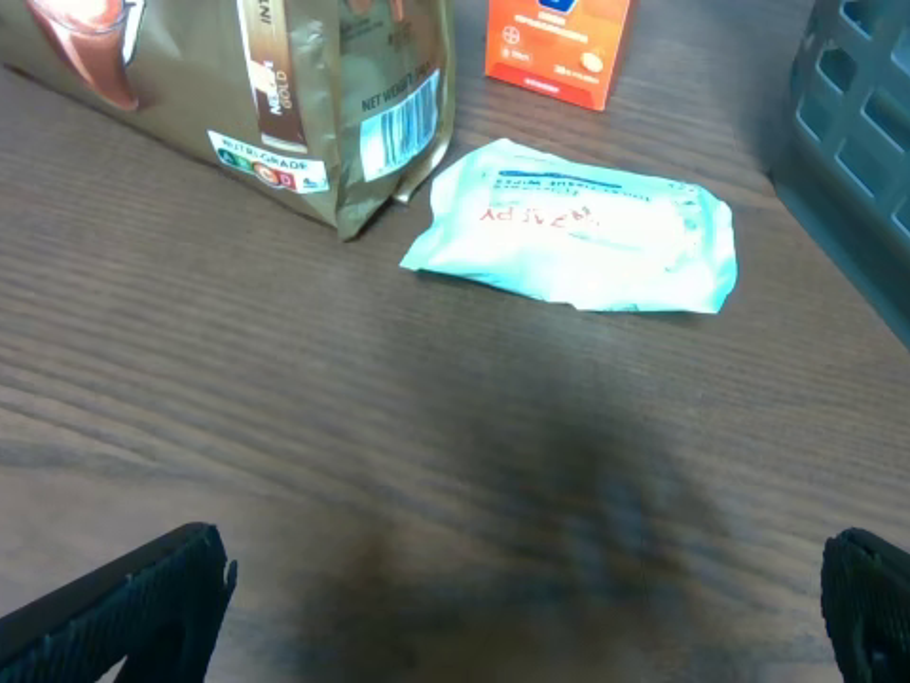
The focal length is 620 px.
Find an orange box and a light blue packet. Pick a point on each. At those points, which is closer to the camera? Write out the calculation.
Orange box: pixel (550, 36), depth ~ 30.2 cm
Light blue packet: pixel (592, 238), depth ~ 23.4 cm
Compare the depths: 23.4 < 30.2
Closer to the camera: light blue packet
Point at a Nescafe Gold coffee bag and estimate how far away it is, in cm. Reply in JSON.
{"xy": [294, 88], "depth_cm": 19.9}
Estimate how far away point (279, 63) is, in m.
0.193
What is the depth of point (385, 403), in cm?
21.7
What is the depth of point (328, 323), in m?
0.233
